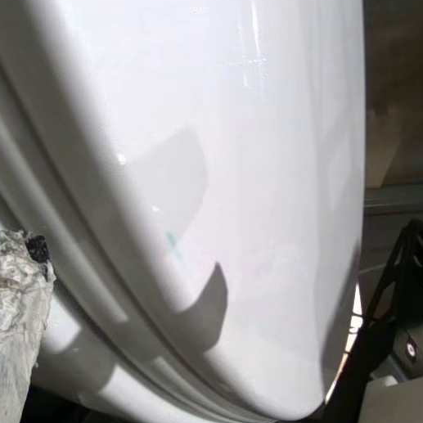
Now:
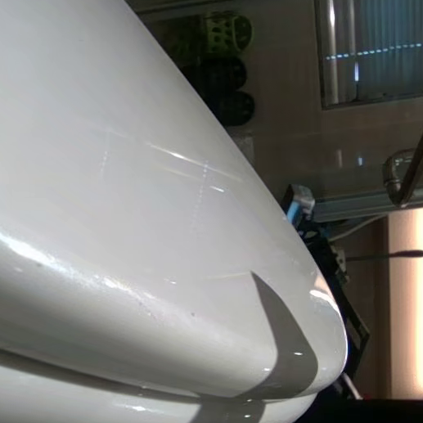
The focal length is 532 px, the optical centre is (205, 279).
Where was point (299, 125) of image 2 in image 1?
out of view
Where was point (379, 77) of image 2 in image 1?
out of view
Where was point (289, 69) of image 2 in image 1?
out of view
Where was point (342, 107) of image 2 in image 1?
out of view
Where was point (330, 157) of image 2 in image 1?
out of view
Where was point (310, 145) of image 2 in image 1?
out of view
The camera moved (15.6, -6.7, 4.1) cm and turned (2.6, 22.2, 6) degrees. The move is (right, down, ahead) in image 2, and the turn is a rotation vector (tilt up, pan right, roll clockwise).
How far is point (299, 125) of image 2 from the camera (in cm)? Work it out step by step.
Same point in image 1: out of view, so can't triangulate
Estimated depth: about 161.6 cm
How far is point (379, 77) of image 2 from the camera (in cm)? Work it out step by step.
Same point in image 1: out of view, so can't triangulate
Estimated depth: about 160.4 cm
